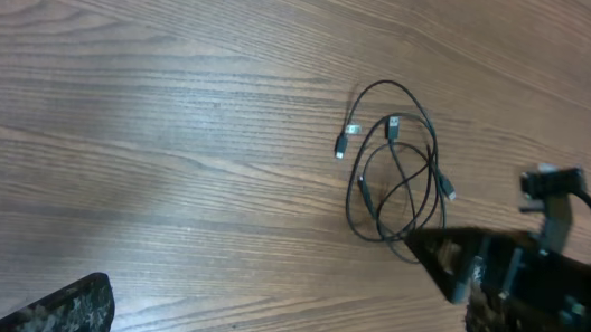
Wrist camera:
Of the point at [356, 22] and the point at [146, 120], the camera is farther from the point at [356, 22].
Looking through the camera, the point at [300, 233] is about 46.5 centimetres away.
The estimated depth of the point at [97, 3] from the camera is 35.1 centimetres.
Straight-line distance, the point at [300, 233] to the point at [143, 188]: 19.6 centimetres.
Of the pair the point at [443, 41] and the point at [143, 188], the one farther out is the point at [443, 41].
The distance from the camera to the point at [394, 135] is 51.0 centimetres.
